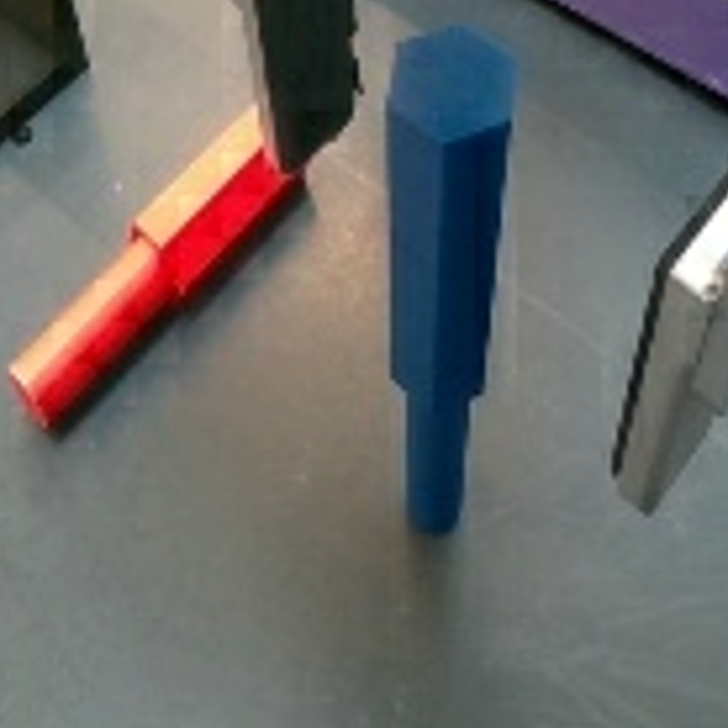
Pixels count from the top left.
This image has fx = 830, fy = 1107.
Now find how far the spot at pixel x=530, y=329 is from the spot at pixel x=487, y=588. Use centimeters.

approx 6 cm

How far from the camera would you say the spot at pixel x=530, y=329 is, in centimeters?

Roughly 24 cm.

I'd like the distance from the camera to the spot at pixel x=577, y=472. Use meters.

It's 0.22 m away.

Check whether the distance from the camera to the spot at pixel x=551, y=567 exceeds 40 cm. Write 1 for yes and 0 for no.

0

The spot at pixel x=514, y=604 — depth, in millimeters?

Depth: 199 mm.

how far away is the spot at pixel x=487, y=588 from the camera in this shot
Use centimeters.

Looks like 20 cm.

